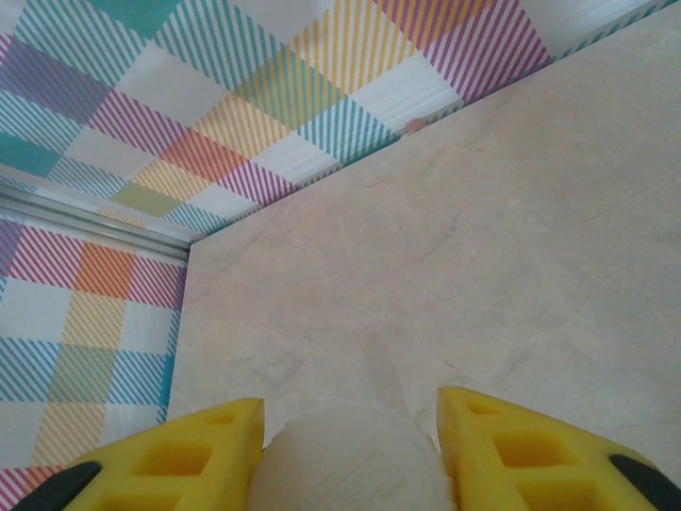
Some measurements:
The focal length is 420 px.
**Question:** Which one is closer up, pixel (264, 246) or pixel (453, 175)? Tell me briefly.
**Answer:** Between pixel (264, 246) and pixel (453, 175), the lens is nearest to pixel (453, 175).

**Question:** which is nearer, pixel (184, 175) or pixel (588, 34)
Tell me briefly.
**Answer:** Of pixel (588, 34) and pixel (184, 175), the one nearer the lens is pixel (588, 34).

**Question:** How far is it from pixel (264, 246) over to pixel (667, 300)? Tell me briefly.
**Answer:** In the real scene, pixel (264, 246) and pixel (667, 300) are separated by 47 centimeters, point to point.

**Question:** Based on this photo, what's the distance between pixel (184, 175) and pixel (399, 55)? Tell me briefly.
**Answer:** The estimated distance from pixel (399, 55) to pixel (184, 175) is 35 centimeters.

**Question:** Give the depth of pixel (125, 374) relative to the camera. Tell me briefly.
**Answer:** Measured from the camera, pixel (125, 374) is 71 centimeters away.

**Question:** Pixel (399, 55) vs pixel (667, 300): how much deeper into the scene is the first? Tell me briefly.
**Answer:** Pixel (399, 55) is farther from the camera than pixel (667, 300) by 12 centimeters.

